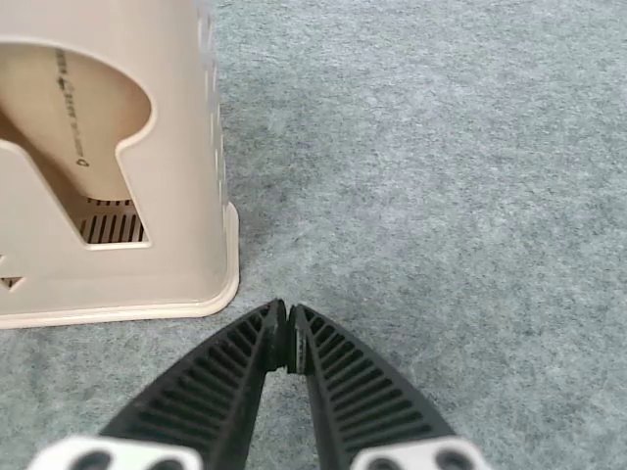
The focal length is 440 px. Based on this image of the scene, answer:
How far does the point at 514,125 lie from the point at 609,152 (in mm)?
53

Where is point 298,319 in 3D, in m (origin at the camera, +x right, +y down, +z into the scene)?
(-0.003, 0.025, 0.125)

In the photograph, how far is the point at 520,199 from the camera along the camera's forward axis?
0.760 ft

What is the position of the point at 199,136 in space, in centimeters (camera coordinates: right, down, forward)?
(-3.1, -2.7, 12.7)

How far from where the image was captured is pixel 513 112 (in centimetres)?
26.7

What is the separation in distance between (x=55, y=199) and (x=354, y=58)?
0.723 ft

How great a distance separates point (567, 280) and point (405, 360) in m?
0.088

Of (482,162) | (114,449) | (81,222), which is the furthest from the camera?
(482,162)

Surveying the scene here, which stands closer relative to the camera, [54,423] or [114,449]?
[114,449]

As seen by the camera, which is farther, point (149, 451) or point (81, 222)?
point (81, 222)

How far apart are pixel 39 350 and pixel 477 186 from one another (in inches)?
8.63

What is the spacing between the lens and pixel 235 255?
205mm

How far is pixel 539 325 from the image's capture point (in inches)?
7.64

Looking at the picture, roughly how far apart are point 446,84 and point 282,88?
0.102 metres

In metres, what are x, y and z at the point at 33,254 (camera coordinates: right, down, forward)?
(-0.092, 0.007, 0.149)

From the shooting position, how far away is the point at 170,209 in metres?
0.140

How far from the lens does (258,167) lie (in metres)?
0.243

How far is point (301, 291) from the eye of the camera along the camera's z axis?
202mm

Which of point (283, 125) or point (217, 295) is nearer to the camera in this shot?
point (217, 295)

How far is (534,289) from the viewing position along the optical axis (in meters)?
0.204

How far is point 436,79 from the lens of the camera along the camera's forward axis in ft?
0.928

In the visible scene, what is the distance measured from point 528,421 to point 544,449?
0.035 ft

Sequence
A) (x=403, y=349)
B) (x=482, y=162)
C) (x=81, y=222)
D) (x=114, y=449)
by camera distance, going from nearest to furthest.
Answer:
(x=114, y=449)
(x=81, y=222)
(x=403, y=349)
(x=482, y=162)
